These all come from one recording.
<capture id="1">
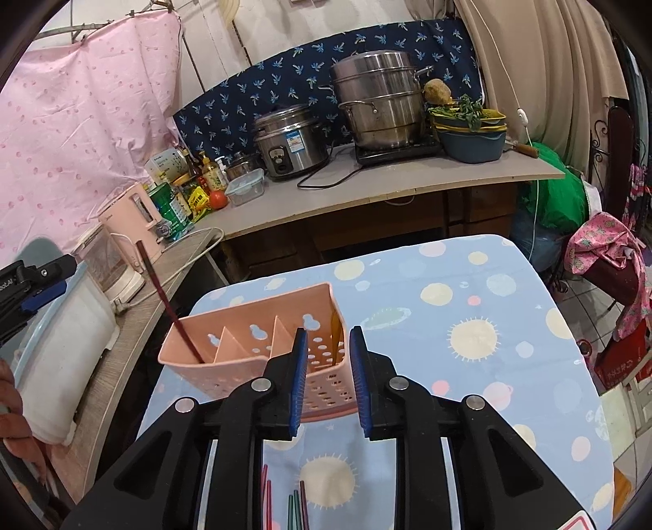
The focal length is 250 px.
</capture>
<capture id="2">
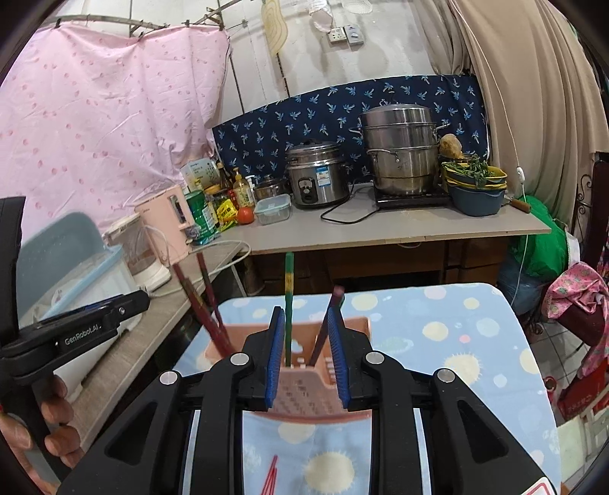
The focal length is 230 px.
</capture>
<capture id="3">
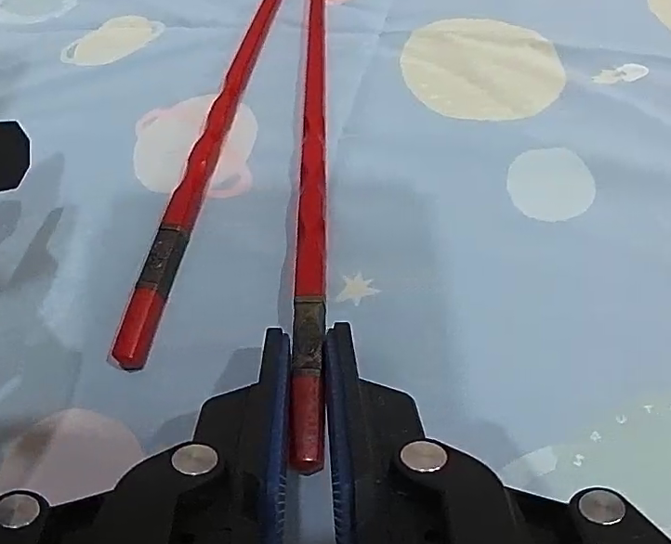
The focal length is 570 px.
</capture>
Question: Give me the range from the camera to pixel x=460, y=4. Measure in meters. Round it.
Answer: approximately 0.19 meters

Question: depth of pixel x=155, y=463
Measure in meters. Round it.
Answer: approximately 0.08 meters

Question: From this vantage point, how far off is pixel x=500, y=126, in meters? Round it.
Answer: approximately 0.16 meters

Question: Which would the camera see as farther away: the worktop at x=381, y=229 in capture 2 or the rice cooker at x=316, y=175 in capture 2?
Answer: the rice cooker

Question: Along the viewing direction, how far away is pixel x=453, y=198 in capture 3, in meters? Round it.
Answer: approximately 0.15 meters

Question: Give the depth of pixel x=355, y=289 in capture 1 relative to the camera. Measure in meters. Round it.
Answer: approximately 0.40 meters

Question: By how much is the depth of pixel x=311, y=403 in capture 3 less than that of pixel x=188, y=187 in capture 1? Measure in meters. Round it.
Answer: 0.79 meters

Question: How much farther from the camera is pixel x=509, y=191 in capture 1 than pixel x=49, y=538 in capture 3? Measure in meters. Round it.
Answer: 0.55 meters

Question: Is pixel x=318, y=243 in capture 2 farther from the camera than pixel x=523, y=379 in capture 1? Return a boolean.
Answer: true

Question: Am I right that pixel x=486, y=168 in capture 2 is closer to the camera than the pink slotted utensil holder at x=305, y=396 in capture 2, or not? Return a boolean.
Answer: false

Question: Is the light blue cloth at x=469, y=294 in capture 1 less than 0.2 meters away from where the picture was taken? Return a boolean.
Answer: false

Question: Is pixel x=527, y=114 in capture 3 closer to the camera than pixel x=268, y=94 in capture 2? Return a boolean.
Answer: true

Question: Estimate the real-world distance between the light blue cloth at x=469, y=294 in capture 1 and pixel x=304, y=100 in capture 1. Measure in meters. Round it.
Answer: approximately 1.02 meters

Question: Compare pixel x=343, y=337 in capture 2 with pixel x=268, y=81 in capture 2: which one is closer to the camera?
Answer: pixel x=343, y=337 in capture 2

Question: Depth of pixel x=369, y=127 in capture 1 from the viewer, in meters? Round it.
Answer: approximately 0.67 meters

